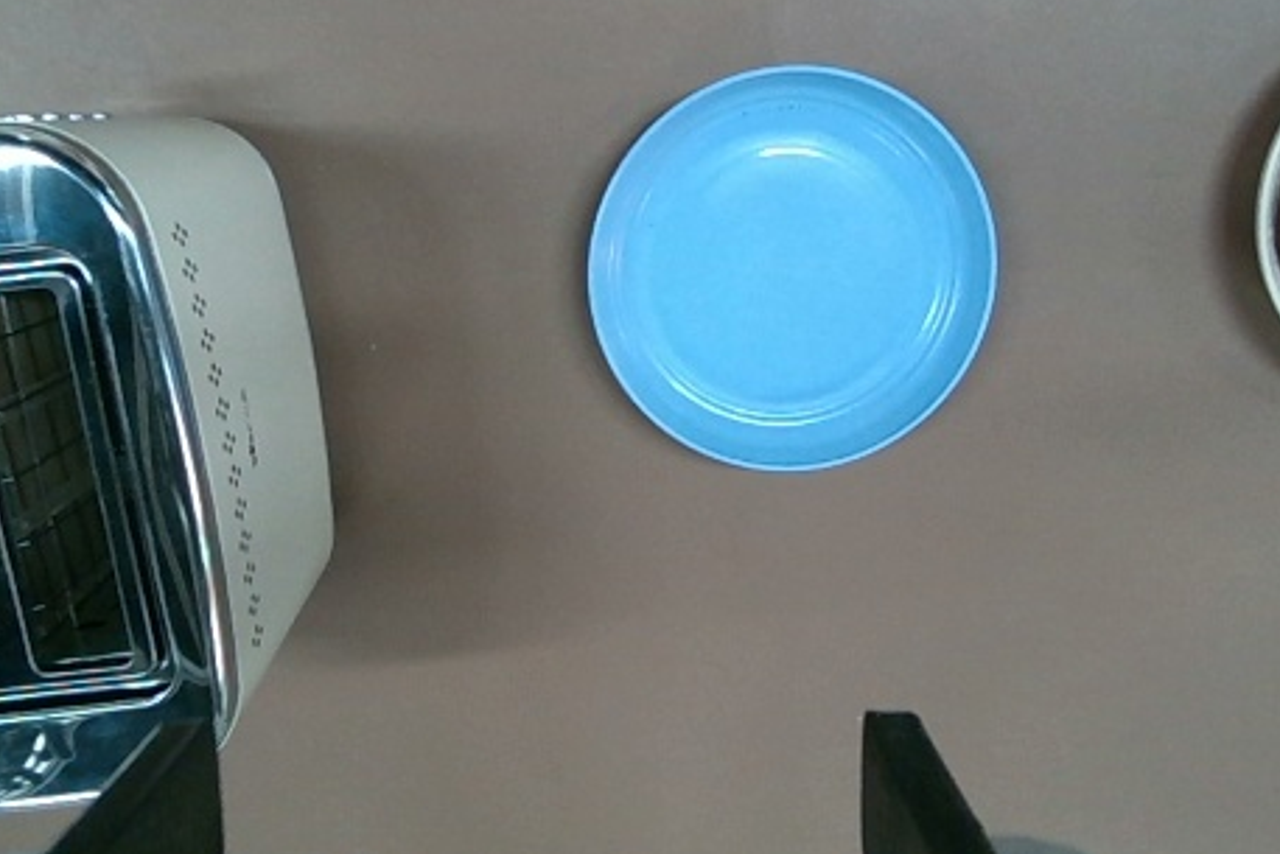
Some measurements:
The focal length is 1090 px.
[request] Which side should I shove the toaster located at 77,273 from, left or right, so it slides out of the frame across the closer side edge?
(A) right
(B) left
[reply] A
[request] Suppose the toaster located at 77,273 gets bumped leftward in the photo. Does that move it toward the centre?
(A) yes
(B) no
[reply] B
